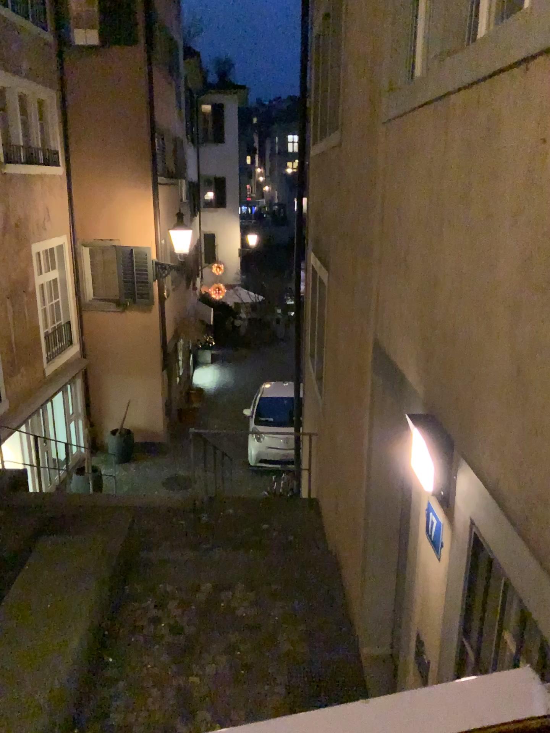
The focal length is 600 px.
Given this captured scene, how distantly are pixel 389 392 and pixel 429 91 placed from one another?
152 centimetres

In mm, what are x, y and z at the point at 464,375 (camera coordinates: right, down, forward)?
(624, 55, 1984)

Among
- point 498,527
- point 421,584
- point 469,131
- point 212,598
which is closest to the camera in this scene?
point 498,527

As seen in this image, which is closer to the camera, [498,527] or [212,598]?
[498,527]

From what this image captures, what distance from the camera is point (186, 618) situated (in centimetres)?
456

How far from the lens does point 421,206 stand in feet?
8.40

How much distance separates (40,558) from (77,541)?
365 millimetres

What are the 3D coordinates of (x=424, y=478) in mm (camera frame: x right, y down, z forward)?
(576, 460, 2322)

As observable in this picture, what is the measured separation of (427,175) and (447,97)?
36cm

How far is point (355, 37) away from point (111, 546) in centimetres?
403

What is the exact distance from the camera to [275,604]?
4758 mm

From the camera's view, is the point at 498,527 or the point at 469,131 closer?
the point at 498,527

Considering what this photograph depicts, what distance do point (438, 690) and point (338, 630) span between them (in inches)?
165

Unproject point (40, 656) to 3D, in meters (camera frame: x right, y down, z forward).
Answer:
(-1.30, 1.65, 3.36)

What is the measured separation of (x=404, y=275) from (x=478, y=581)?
143 cm

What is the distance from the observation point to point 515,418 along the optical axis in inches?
62.7

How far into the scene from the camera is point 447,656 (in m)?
2.17

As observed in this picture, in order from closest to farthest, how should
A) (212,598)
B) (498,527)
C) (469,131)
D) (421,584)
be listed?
(498,527), (469,131), (421,584), (212,598)

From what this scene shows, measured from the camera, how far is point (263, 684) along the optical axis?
3955mm

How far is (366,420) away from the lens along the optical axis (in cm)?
383

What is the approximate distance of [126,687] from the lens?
3906 mm

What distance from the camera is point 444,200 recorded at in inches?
87.3
